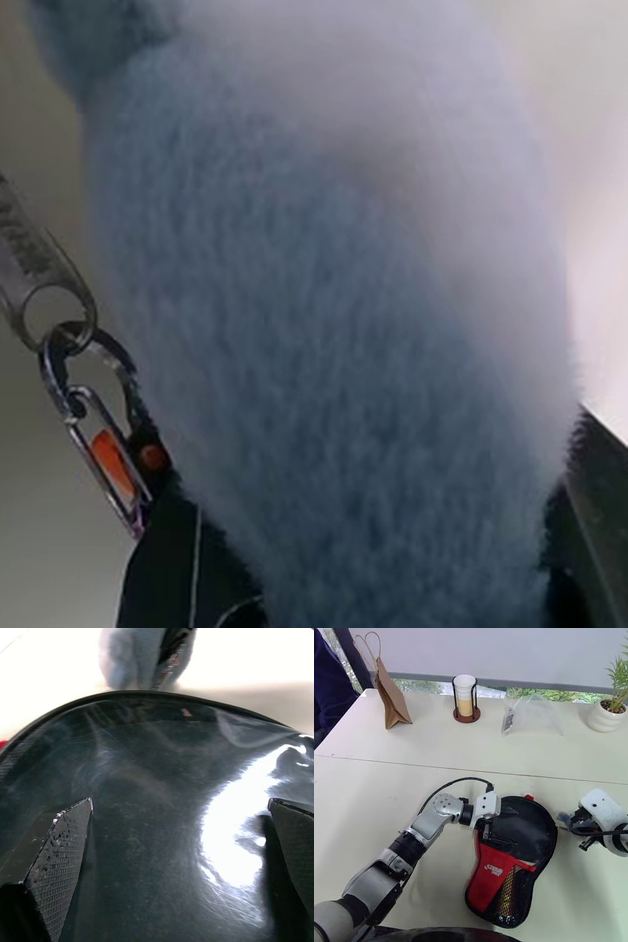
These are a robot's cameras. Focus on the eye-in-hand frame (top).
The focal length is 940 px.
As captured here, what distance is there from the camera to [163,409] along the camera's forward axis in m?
0.06

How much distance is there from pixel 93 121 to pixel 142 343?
0.061ft

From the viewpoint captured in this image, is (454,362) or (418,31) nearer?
(454,362)

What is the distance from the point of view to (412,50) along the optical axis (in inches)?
2.96

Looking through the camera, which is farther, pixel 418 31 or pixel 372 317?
pixel 418 31

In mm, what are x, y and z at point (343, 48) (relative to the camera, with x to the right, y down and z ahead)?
(2, -20, 70)

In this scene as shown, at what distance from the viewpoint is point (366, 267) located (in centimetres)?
6.0

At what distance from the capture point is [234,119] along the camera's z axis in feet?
0.21

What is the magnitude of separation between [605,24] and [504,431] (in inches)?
3.95

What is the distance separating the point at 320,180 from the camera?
0.06 metres

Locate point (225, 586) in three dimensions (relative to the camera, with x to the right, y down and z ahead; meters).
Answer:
(-0.006, 0.019, 0.064)

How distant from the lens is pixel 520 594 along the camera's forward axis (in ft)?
0.20

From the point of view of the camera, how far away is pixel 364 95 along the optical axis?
68 mm

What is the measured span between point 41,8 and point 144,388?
0.094ft

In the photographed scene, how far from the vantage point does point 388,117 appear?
2.65 inches

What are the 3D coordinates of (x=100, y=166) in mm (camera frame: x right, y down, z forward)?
(-15, -10, 65)

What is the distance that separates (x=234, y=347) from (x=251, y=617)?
0.061 ft

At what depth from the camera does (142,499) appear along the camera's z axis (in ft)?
0.26

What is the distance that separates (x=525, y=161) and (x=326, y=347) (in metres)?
0.03

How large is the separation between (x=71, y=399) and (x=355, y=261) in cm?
3.6
